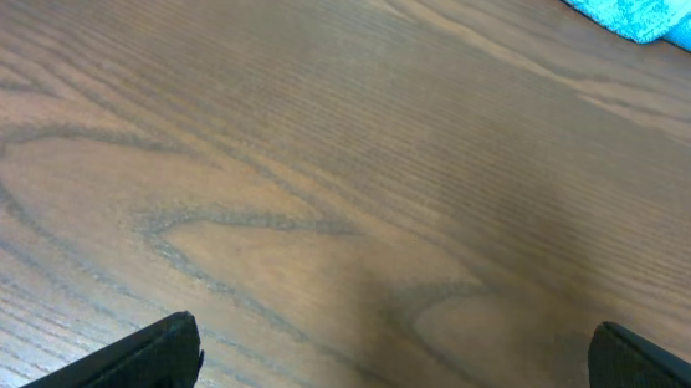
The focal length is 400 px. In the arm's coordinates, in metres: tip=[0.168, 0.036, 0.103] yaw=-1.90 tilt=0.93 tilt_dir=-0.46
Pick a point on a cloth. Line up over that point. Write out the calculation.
Cloth: pixel (648, 10)
Where the gripper would land: (351, 386)
Offset right in the picture ≈ 0.238 m
Offset up in the picture ≈ 0.297 m
Picture right, in the arm's axes = (cos(yaw), sin(yaw)) = (cos(-1.90), sin(-1.90)) = (-0.323, -0.946)
Picture up, in the arm's axes = (-sin(yaw), cos(yaw)) = (0.946, -0.323)
Move = offset right × picture right + offset up × picture up = 0.238 × (-0.323, -0.946) + 0.297 × (0.946, -0.323) = (0.204, -0.321) m
New position = tip + move = (0.168, 0.036) + (0.204, -0.321) = (0.372, -0.285) m
Length of the move = √(0.204² + (-0.321)²) = 0.380 m
Lined up already (within 0.02 m)? 0.380 ≥ 0.02, so no
